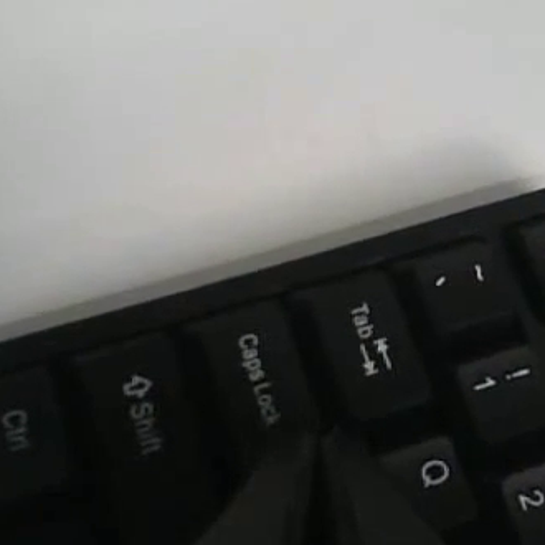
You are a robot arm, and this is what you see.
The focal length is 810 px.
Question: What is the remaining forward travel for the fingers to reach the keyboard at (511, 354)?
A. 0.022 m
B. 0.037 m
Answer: A

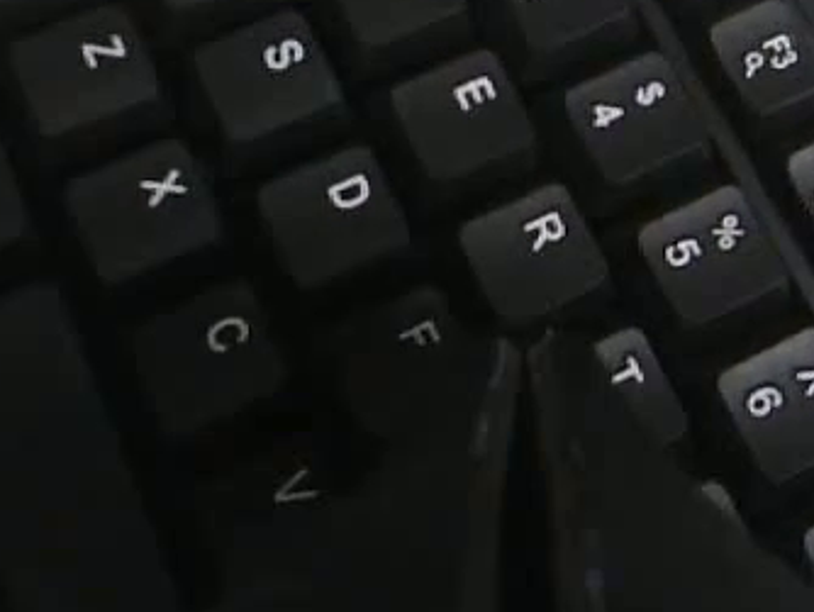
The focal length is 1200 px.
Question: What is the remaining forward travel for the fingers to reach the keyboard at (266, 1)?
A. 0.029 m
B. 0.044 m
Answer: B

